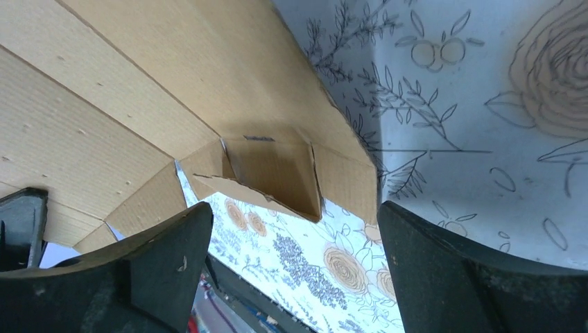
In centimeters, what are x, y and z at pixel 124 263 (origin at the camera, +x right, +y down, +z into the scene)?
(-4.3, 2.4, 7.5)

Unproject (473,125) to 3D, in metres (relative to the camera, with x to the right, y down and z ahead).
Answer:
(0.064, -0.016, 0.108)

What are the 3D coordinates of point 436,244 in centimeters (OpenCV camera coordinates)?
(4.1, 2.2, 8.8)

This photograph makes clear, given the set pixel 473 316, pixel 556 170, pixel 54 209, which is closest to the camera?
pixel 473 316

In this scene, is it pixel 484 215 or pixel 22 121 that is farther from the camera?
pixel 22 121

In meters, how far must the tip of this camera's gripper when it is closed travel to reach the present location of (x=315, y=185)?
0.04

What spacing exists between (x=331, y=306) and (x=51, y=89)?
0.25 meters

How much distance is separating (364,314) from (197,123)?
0.19 metres

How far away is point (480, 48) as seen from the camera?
9.7 cm

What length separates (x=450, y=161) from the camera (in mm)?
121

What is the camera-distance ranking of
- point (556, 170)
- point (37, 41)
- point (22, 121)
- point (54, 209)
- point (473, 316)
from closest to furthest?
1. point (473, 316)
2. point (556, 170)
3. point (37, 41)
4. point (22, 121)
5. point (54, 209)

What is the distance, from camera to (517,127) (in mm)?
99

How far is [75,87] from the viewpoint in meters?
0.18

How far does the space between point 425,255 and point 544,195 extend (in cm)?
4.8

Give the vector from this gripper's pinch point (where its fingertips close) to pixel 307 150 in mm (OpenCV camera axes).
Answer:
(7, -30, 30)

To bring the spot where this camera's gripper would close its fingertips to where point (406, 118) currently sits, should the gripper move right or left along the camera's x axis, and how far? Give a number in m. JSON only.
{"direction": "right", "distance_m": 0.047}

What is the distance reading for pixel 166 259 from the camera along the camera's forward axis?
97mm

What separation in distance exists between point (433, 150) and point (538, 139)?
0.117 feet

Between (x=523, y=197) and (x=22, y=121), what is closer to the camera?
(x=523, y=197)

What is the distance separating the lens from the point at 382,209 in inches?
5.70

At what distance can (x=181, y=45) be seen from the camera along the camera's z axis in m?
0.15

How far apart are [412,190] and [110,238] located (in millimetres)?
258

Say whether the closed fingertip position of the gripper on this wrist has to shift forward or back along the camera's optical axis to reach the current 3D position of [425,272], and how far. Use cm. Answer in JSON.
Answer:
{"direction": "back", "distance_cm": 5.4}

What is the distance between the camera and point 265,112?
172mm

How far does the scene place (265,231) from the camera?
11.02 inches

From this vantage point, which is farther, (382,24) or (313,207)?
(313,207)

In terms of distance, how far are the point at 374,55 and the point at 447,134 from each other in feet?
0.14
